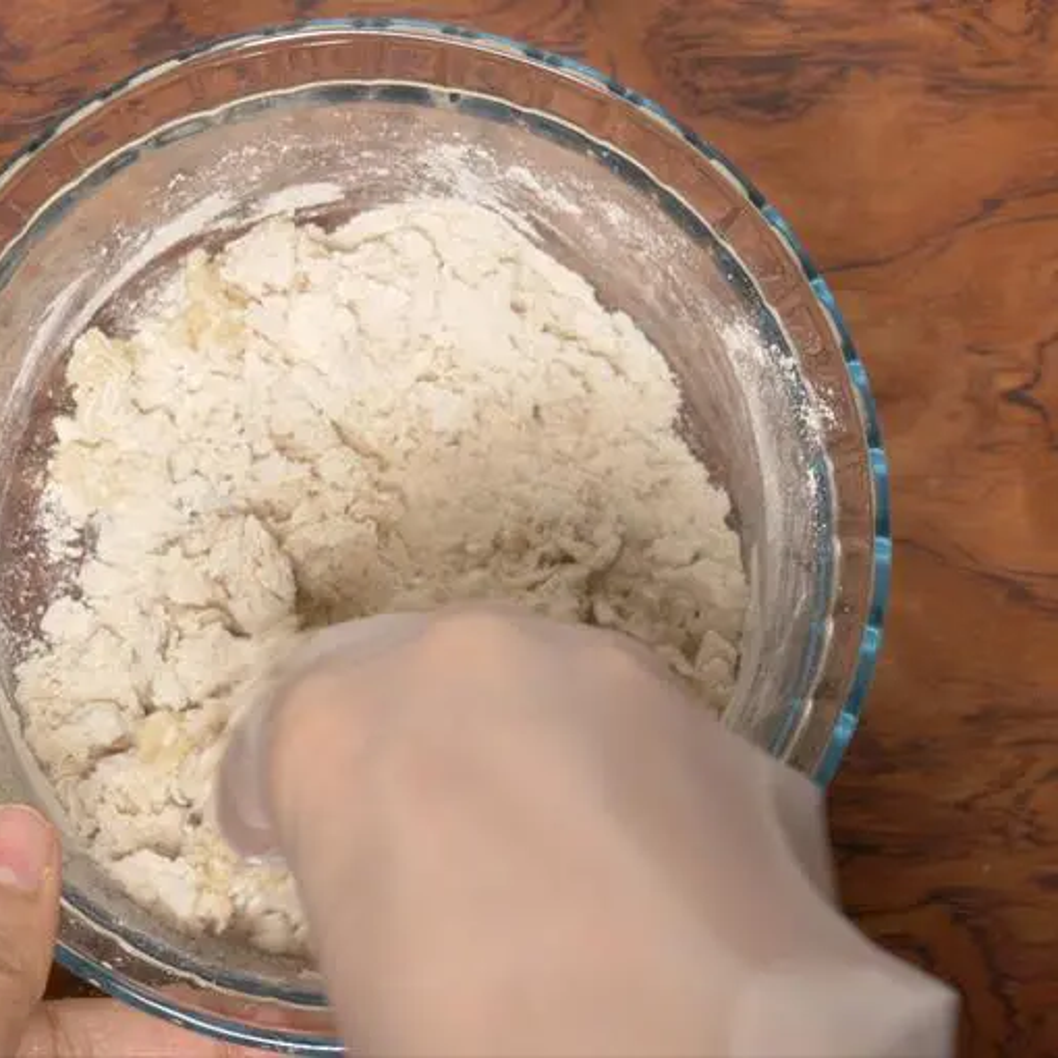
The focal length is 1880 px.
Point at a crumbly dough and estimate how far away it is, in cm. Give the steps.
Location: (347, 507)
Edge pixels: (23, 718), (627, 320)
Size in pixels = √((627 - 23)² + (718 - 320)²) = 723 px
Actual size ≈ 16.2 cm
Distance = focal length · actual size / size in pixels = 1880 · 16.2 / 723 = 42.1 cm
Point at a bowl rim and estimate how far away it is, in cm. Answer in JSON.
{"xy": [115, 92], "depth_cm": 41.2}
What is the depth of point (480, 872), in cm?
29.3
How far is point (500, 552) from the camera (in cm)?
41.7
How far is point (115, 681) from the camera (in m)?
0.42
